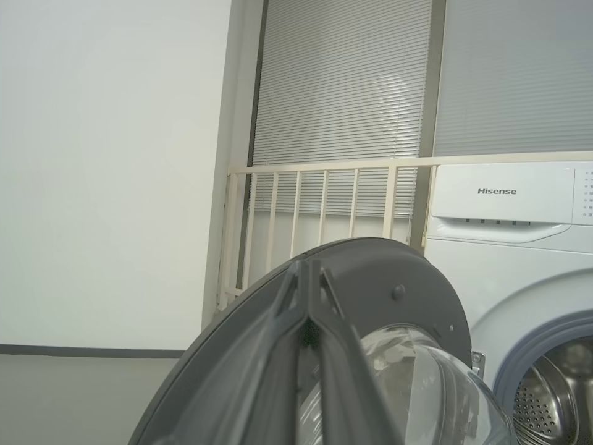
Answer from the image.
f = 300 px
1. Need depth of the spot at (577, 220) from the camera. (Unit: inches) No need to be exact. Say it as you would aloud.
Fifteen inches
2. Checking: how far is the spot at (441, 221) from my camera right now, in inches? No need to be exact. Say it as you would aloud.
Twenty inches
3. What depth would a depth sensor at the camera report for the spot at (548, 419), in inches? No need to be exact. Say it as you would aloud.
Sixteen inches
